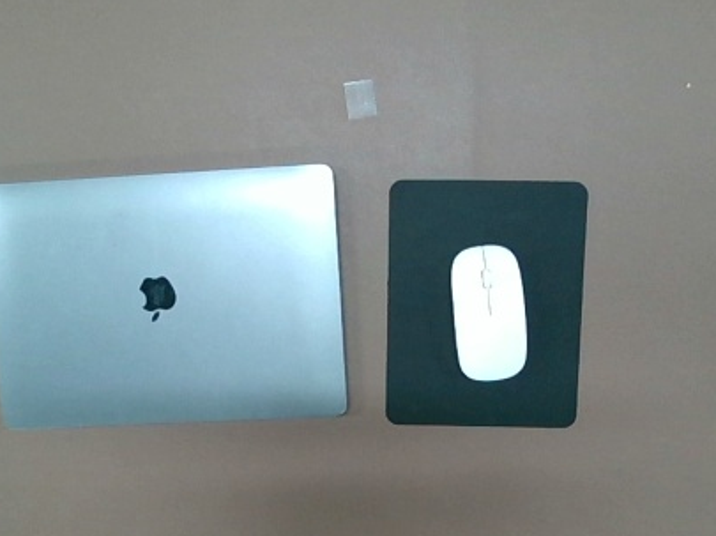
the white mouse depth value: 57.2 cm
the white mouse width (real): 5.7 cm
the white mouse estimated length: 11.2 cm
